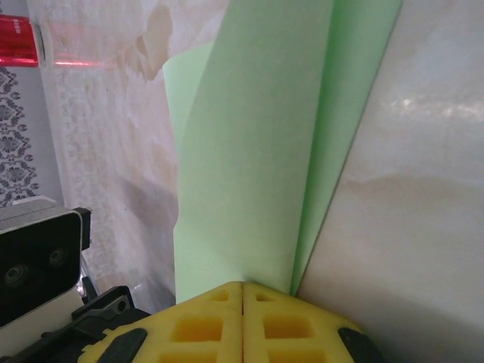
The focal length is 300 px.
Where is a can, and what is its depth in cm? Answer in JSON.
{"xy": [17, 41], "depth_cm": 39.8}
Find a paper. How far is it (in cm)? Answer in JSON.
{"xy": [257, 166], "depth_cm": 7.7}
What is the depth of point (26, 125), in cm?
56.8
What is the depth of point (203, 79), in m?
0.084
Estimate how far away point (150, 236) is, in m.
0.179
